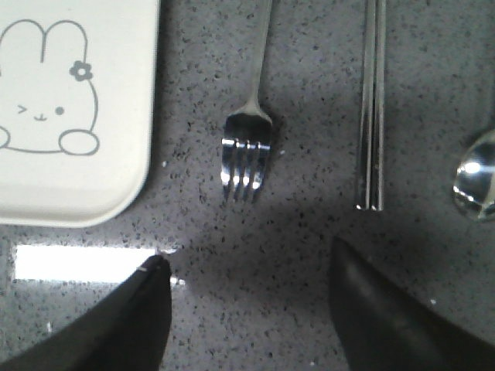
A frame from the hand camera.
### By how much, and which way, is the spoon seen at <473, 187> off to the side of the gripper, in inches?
Maybe 4.5 inches right.

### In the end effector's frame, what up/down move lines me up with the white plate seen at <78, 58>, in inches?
For the arm to point straight at the white plate seen at <78, 58>, its up/down shift in the tool frame is 2.3 inches up.

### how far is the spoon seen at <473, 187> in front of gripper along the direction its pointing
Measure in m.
I'd say 0.087 metres.

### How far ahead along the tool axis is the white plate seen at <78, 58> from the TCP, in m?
Still 0.113 metres.

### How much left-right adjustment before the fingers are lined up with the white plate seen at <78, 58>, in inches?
For the white plate seen at <78, 58>: 3.6 inches left.

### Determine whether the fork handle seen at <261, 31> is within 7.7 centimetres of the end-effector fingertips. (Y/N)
N

